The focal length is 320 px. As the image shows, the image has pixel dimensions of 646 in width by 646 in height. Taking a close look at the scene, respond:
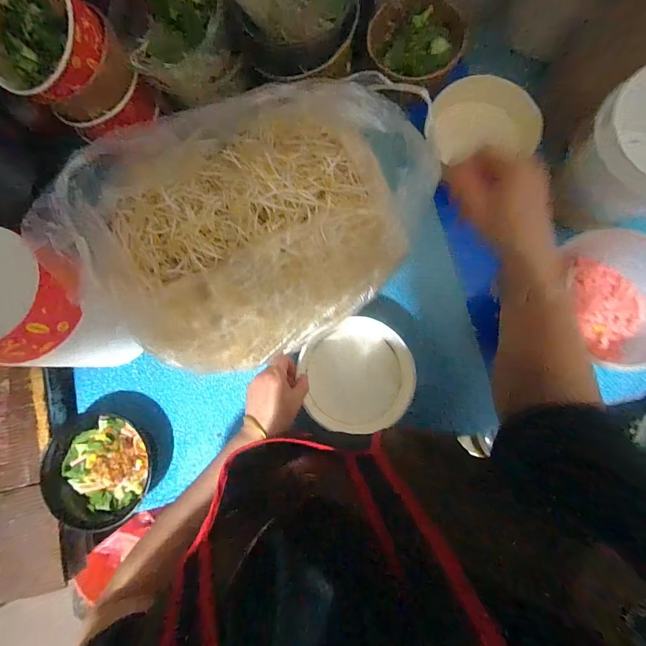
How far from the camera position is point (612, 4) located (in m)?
0.41

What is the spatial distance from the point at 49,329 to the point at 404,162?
0.44m

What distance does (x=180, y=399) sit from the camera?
0.52 meters

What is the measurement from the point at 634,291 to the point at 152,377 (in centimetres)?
68.8

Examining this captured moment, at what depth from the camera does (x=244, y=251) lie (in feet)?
1.30

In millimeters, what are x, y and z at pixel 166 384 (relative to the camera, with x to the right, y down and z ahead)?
(-256, 101, 525)

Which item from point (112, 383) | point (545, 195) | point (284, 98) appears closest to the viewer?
point (545, 195)

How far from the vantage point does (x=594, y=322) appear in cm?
40.5

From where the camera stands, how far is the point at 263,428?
357 millimetres

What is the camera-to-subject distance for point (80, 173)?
334 mm

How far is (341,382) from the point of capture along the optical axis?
1.557 feet

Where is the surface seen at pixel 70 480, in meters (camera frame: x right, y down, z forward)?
(-0.380, 0.236, 0.482)

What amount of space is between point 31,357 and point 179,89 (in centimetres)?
39.5

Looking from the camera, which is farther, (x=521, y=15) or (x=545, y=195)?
(x=521, y=15)

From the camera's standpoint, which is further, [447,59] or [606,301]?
[447,59]

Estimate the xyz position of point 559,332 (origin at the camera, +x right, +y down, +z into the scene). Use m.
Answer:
(0.207, 0.008, 0.280)

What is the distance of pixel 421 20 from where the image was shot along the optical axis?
50.3cm

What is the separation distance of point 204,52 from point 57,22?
172 millimetres

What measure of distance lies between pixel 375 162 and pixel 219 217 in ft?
0.67

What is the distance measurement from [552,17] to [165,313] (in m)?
0.67

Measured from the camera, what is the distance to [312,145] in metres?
0.39

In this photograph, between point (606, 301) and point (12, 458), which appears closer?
point (606, 301)

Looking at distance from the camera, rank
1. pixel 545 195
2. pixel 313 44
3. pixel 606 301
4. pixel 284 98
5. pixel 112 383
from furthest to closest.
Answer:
pixel 112 383
pixel 313 44
pixel 606 301
pixel 284 98
pixel 545 195
